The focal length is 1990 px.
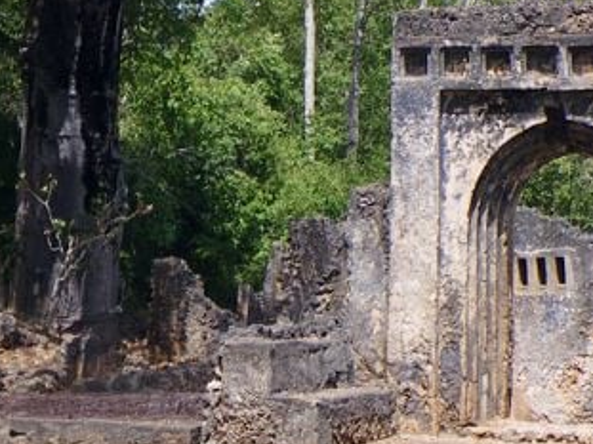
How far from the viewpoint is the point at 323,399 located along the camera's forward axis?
16.0 metres

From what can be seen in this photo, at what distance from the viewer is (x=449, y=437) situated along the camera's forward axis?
1731cm

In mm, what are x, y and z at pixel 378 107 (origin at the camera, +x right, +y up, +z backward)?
(1921, 2690, -46989)

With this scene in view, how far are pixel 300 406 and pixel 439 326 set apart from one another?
231cm

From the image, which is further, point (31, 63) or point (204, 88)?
point (204, 88)

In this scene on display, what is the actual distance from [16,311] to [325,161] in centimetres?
1418

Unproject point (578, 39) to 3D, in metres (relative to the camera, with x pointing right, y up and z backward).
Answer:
(2.44, 1.59, -17.19)

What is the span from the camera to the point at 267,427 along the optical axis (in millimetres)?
15665

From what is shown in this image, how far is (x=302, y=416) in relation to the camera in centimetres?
1566

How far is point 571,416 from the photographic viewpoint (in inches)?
779

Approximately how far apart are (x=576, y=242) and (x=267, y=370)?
5787mm

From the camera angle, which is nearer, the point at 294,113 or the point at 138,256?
the point at 138,256

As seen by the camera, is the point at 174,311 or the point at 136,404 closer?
the point at 136,404

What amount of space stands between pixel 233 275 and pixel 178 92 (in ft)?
11.7

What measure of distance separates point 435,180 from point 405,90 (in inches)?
33.5

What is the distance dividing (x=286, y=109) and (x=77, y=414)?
2638cm

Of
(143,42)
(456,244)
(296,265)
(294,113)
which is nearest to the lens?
(456,244)

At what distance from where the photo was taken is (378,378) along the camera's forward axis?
58.0ft

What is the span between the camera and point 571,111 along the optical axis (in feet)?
56.9

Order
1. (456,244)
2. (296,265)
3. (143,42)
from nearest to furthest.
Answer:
(456,244) → (296,265) → (143,42)

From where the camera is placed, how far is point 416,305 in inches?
693

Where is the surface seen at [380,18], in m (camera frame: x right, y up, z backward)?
(2.05, 5.01, -48.97)

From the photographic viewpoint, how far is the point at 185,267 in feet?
97.7
